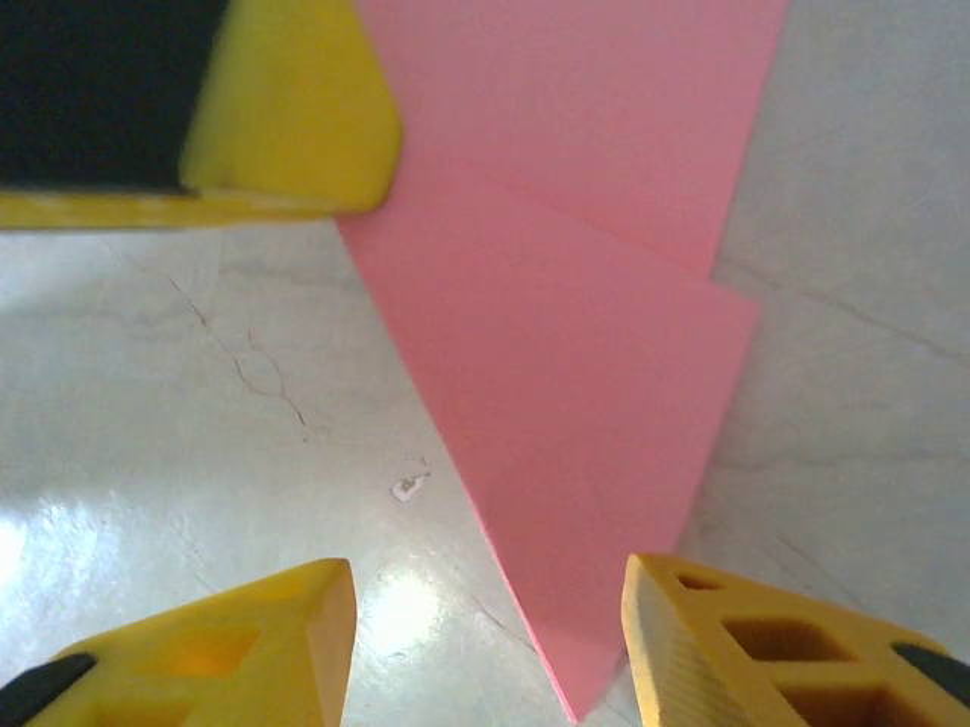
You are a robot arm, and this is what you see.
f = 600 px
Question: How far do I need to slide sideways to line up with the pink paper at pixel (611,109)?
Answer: right 3.1 cm

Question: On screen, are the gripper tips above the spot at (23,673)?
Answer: yes

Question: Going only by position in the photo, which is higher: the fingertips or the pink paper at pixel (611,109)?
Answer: the pink paper at pixel (611,109)

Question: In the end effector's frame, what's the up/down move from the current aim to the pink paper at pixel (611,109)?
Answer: up 6.5 cm

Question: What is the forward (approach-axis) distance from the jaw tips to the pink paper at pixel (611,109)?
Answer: 9.1 cm

